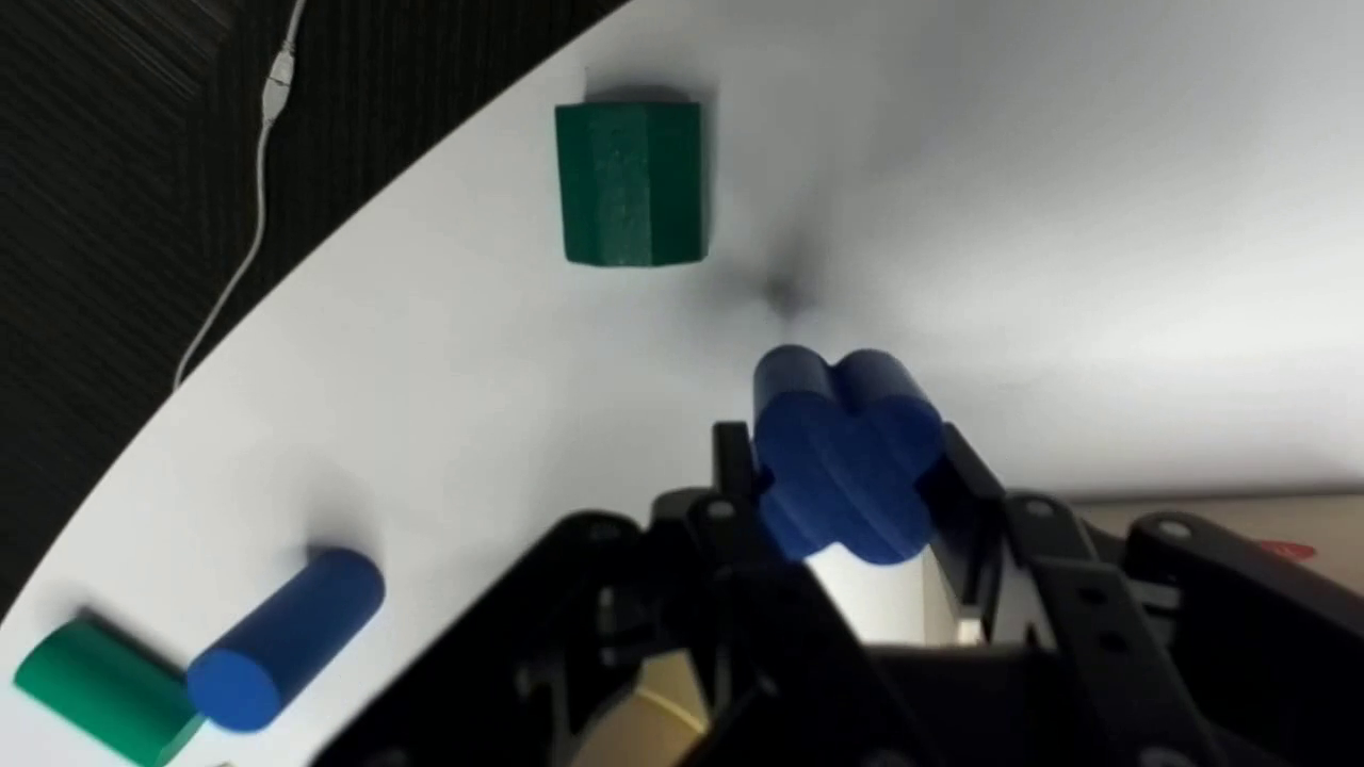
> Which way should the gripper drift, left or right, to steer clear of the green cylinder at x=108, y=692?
right
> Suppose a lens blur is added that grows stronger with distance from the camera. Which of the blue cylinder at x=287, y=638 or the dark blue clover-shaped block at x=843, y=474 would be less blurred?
the dark blue clover-shaped block
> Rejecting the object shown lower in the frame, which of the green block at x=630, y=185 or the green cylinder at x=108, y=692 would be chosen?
the green block
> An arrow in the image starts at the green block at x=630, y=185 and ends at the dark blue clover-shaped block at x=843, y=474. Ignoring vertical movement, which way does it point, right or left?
right
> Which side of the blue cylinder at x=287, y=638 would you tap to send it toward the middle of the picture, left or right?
left
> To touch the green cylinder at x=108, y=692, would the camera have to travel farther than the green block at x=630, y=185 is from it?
yes
